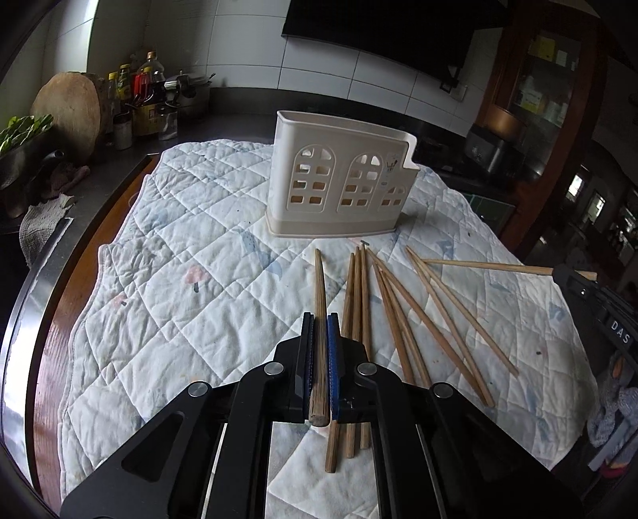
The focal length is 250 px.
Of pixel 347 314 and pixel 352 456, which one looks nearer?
pixel 352 456

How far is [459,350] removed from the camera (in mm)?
225

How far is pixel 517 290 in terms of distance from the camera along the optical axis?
32.9 cm

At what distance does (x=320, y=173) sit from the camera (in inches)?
10.05

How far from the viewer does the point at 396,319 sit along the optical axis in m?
0.240

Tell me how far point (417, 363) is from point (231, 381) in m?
0.165

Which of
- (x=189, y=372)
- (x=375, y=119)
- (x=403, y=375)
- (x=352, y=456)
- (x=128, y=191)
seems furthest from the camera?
(x=375, y=119)

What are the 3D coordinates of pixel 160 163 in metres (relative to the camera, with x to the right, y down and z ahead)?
(-0.339, -0.199, 0.408)

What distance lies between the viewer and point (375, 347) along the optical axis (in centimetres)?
21.3

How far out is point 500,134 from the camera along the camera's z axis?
81.6 centimetres

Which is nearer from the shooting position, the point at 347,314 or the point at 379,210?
the point at 347,314

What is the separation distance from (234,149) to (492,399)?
623mm

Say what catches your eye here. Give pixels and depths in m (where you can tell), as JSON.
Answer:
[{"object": "wooden chopping block", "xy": [68, 108]}, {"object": "round wooden table", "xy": [52, 359]}, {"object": "cream utensil holder", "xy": [339, 188], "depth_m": 0.273}, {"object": "white quilted cloth", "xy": [180, 280], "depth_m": 0.223}]

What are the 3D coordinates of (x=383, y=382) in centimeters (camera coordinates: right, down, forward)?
(2.0, 4.1, 7.1)

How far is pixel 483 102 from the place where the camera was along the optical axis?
102.4 centimetres

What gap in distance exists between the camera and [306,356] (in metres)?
0.090

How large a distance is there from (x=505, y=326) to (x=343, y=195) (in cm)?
28.5

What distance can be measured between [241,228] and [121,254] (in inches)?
6.23
